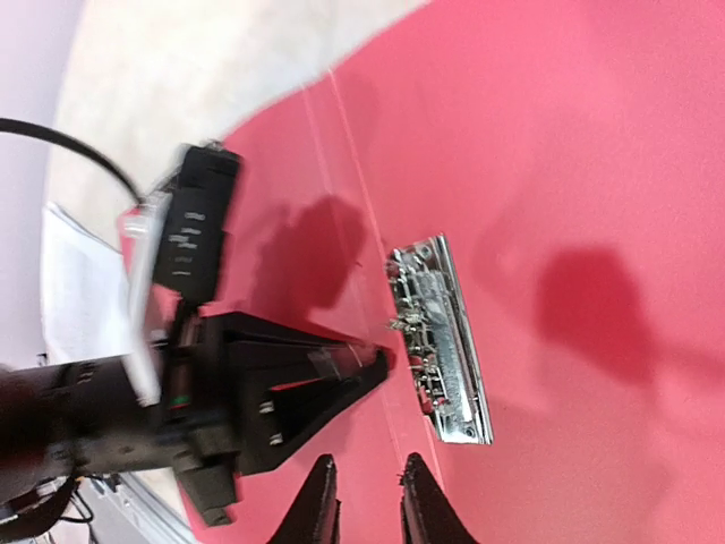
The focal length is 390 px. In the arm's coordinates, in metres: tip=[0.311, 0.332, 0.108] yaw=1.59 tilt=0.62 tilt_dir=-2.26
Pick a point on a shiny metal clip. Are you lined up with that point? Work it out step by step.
Shiny metal clip: at (432, 322)
Going straight down, the gripper lands at: (461, 371)
Gap right in the picture: about -0.016 m
Gap up in the picture: about 0.023 m
Picture right, in the arm's axes = (cos(yaw), sin(yaw)) = (cos(1.59), sin(1.59)) = (-0.019, 1.000)
Picture up, in the arm's axes = (-sin(yaw), cos(yaw)) = (-1.000, -0.019)
Move = gap right * picture right + gap up * picture up = -0.016 * (-0.019, 1.000) + 0.023 * (-1.000, -0.019) = (-0.023, -0.016) m
Goal = tip + move = (0.311, 0.332) + (-0.023, -0.016) = (0.288, 0.316) m
Distance to move = sqrt((-0.023)^2 + (-0.016)^2) = 0.028 m
Lined up (within 0.02 m)? 0.028 >= 0.02, so no
